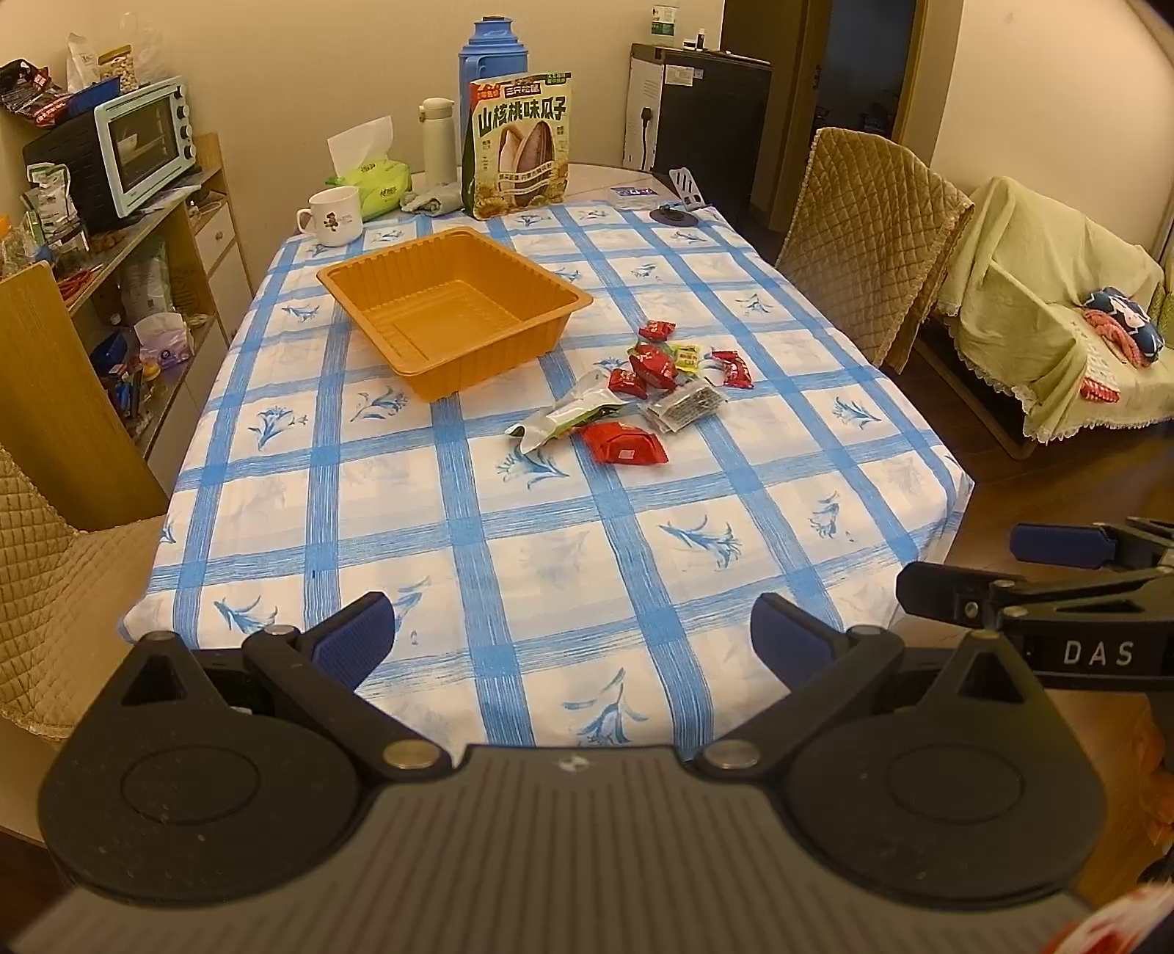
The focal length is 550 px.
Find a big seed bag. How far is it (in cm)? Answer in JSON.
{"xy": [520, 144], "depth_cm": 78.4}
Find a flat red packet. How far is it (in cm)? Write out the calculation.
Position in the image: (624, 442)
Opposite edges: (584, 443), (661, 443)
Apparent span = 661 - 584 = 77 px
Actual span ≈ 6.6 cm
Distance from the camera = focal length * actual span / apparent span = 550 * 6.6 / 77 = 47.1 cm
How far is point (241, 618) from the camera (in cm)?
33.9
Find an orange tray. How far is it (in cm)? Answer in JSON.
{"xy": [454, 316], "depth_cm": 62.0}
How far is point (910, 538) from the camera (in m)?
0.419
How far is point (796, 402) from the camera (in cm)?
54.2
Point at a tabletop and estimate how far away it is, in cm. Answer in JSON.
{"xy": [513, 588], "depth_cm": 37.7}
